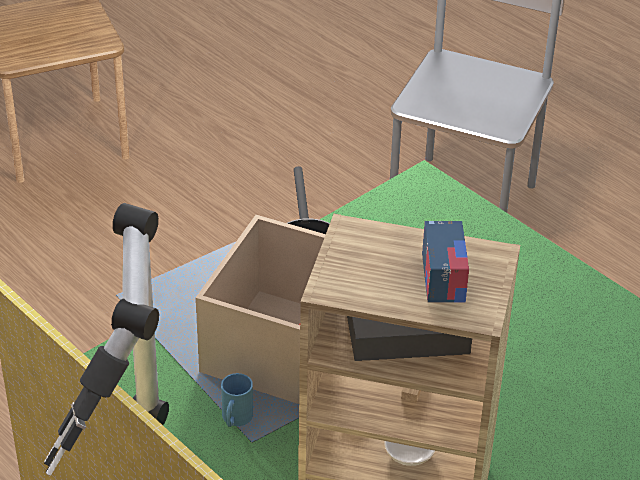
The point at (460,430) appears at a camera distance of 8.9 feet.
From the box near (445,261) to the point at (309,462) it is 1.9 feet.
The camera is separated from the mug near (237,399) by 10.1 feet.
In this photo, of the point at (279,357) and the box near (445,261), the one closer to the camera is the box near (445,261).
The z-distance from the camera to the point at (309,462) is 9.4 feet.
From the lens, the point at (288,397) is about 10.5 feet away.
